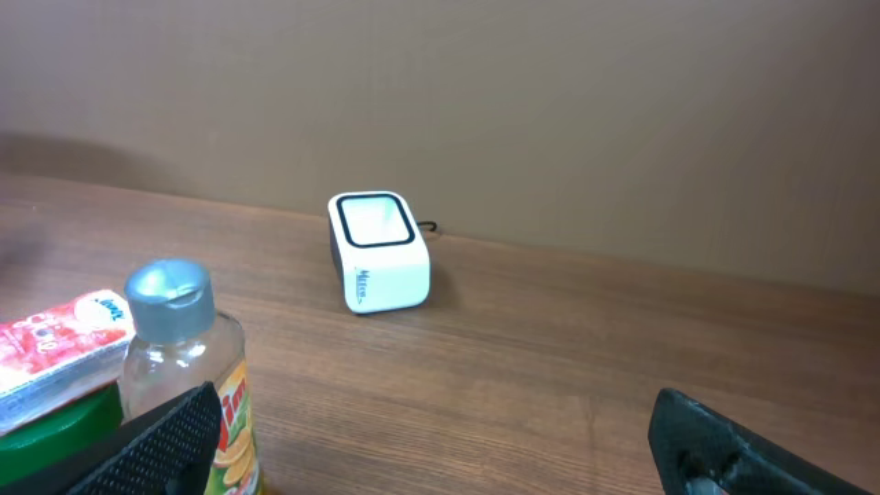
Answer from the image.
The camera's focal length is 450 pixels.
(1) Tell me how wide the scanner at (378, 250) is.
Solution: I'd put it at 9.3 cm.
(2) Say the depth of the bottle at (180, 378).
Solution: About 18.7 cm from the camera.
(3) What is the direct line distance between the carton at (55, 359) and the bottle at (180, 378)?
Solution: approx 7.6 cm
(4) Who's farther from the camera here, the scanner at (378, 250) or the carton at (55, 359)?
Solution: That's the scanner.
